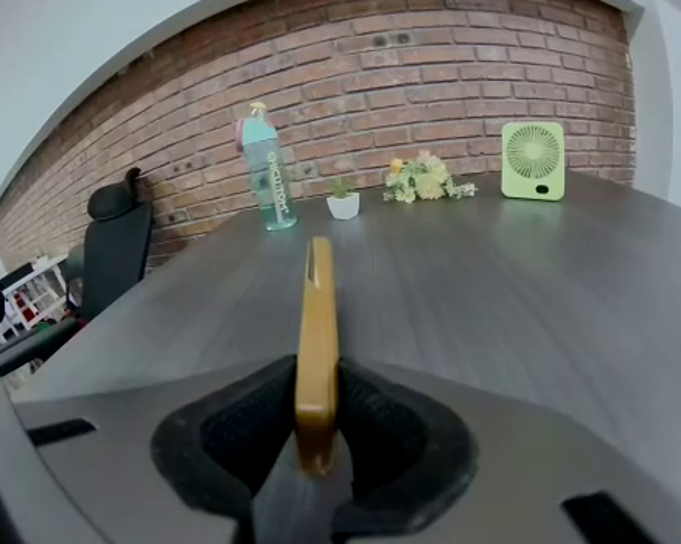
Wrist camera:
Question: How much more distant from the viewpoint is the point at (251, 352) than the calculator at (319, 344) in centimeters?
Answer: 8.9

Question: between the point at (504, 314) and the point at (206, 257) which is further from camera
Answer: point at (206, 257)

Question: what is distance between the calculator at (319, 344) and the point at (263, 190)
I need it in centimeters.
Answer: 42.5

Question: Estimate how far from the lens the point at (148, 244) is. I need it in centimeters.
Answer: 62.4

